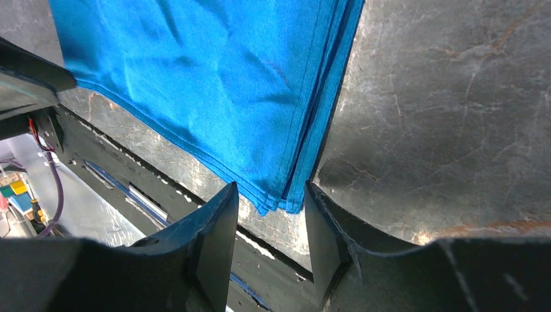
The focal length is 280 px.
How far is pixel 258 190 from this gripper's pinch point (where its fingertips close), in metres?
0.028

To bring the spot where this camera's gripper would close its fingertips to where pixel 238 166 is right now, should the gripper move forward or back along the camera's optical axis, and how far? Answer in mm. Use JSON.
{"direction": "forward", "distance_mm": 31}

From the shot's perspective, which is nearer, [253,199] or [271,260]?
[253,199]

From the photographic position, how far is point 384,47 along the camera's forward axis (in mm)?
108

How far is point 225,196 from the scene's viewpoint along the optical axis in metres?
0.118

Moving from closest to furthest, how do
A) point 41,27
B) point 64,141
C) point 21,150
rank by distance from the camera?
1. point 41,27
2. point 64,141
3. point 21,150

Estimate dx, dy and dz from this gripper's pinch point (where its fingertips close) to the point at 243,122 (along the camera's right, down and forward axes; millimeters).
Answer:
(-16, -37, 14)

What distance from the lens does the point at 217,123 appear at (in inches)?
6.99

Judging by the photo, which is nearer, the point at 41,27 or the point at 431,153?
the point at 431,153

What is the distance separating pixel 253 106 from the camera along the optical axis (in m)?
0.153

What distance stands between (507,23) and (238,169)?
143 millimetres

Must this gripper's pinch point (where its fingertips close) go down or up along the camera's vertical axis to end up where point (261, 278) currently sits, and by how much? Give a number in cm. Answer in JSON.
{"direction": "down", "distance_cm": 8.3}

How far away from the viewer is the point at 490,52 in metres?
0.090

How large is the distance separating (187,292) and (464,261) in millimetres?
53

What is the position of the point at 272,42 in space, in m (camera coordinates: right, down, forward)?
(-0.001, -0.053, 0.130)

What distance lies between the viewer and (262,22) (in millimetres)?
129

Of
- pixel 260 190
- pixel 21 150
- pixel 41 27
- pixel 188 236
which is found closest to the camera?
pixel 188 236

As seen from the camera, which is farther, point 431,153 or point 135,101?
point 135,101

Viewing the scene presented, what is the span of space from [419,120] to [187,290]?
10.2cm

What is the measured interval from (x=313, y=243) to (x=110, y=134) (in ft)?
0.896

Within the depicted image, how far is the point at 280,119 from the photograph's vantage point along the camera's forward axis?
0.146m

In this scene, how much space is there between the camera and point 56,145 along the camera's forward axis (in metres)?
0.410

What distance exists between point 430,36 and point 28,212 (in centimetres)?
112.6

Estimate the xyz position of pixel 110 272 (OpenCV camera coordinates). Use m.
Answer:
(-0.022, 0.016, 0.038)

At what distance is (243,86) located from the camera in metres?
0.152

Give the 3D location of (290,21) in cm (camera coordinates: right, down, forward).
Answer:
(0.7, -5.9, 12.1)
